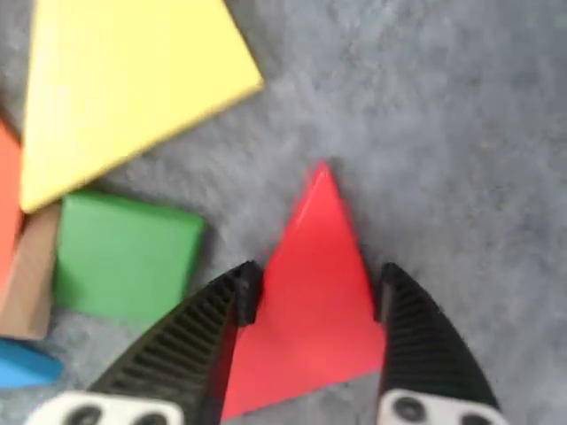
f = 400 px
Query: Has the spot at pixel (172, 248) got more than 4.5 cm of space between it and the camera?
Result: Yes
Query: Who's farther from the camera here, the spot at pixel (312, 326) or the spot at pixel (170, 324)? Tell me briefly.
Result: The spot at pixel (312, 326), I'd say.
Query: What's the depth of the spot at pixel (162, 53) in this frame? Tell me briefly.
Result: Roughly 8.8 cm from the viewpoint.
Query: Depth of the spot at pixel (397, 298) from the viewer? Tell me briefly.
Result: Looks like 10.5 cm.
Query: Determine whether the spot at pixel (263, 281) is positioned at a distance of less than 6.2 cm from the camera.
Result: No
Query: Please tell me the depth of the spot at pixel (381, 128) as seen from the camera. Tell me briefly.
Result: Its depth is about 10.2 cm.
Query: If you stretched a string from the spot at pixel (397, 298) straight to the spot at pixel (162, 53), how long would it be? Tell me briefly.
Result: That's roughly 8.2 cm.
